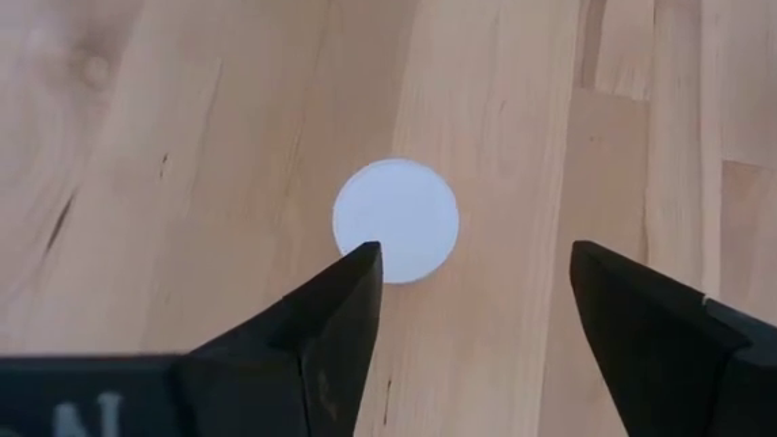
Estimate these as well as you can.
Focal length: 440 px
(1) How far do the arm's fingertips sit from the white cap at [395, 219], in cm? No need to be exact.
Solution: It's 5 centimetres.
